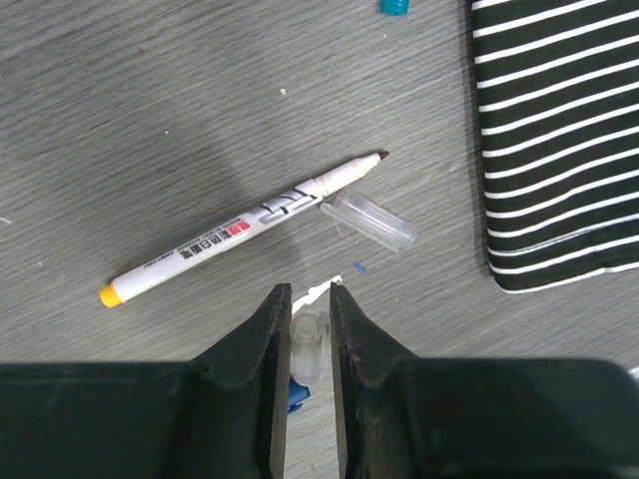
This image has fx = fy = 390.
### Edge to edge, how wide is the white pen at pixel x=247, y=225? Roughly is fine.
11 mm

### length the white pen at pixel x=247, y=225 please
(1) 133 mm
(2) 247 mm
1

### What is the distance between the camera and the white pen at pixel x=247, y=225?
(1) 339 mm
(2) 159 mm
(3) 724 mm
2

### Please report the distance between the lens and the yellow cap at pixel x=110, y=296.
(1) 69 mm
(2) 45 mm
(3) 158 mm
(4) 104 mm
3

